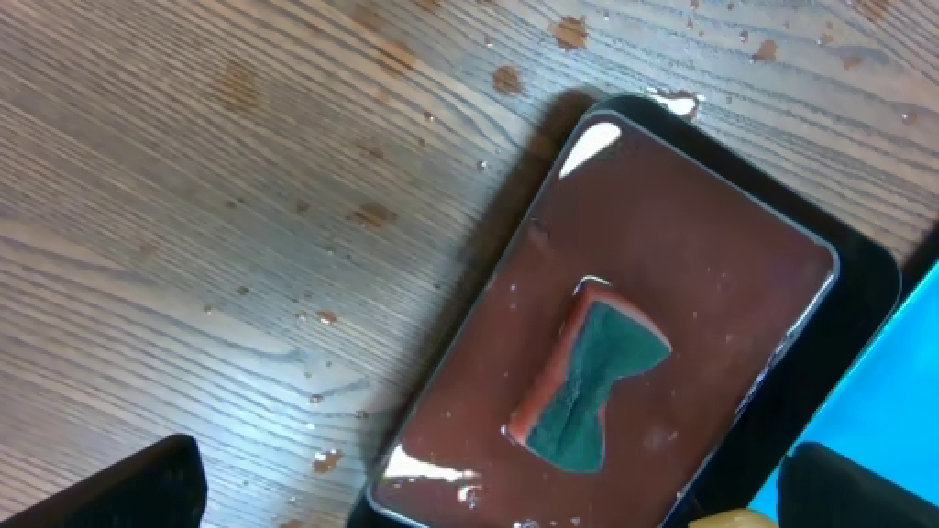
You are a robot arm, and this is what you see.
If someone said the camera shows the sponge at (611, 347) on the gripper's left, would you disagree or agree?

disagree

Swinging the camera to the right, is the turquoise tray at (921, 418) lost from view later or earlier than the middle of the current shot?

later

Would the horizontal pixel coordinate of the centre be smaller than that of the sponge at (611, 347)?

yes

